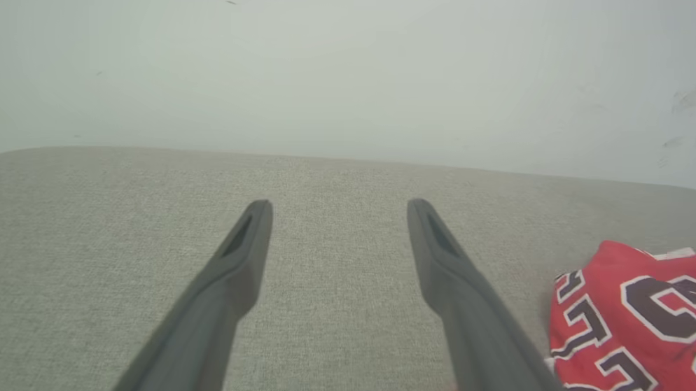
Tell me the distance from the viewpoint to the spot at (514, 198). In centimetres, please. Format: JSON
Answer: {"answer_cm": 39.8}
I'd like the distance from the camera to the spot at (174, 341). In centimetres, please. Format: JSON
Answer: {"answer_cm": 6.2}
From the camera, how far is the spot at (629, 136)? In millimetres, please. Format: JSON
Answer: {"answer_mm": 649}
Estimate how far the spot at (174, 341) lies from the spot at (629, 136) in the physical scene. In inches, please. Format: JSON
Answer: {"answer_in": 33.1}
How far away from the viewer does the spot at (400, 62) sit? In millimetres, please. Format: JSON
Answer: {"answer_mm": 543}
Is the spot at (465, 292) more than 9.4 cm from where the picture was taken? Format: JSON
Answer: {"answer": false}
